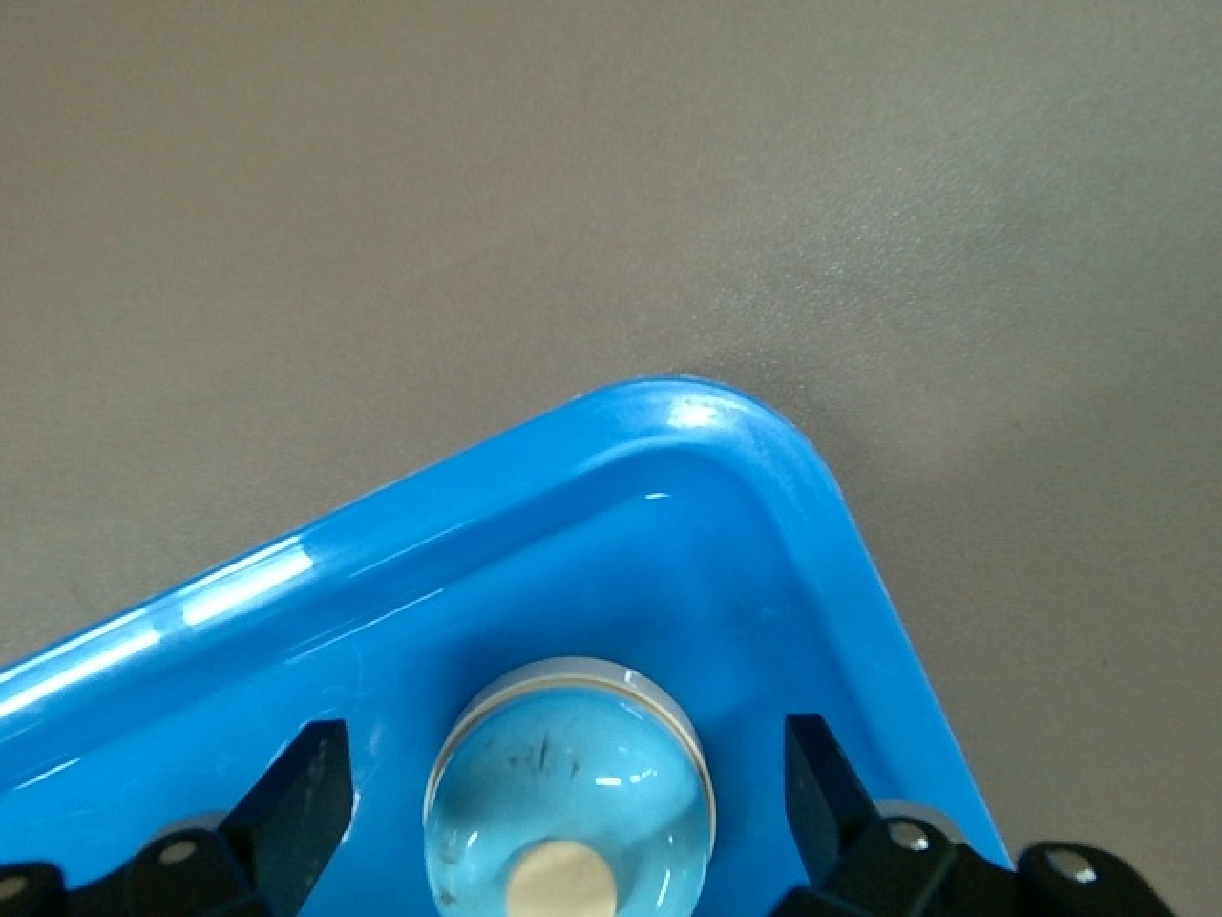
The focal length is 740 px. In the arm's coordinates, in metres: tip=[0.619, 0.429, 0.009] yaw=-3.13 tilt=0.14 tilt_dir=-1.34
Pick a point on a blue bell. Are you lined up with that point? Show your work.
Blue bell: pixel (569, 784)
Spot straight below the gripper: (566, 730)
Gap right in the image ≈ 0.003 m
Gap up in the image ≈ -0.001 m
Image right, in the arm's axes = (cos(yaw), sin(yaw)) = (cos(-3.13), sin(-3.13)) = (-1.000, -0.012)
Image up, in the arm's axes = (-sin(yaw), cos(yaw)) = (0.012, -1.000)
Move = gap right × image right + gap up × image up = 0.003 × (-1.000, -0.012) + (-0.001) × (0.012, -1.000) = (-0.003, 0.001) m
New position = tip + move = (0.619, 0.429) + (-0.003, 0.001) = (0.616, 0.430) m
Distance to move = √((-0.003)² + 0.001²) = 0.003 m
Lined up (within 0.02 m)? 0.003 < 0.02, so yes
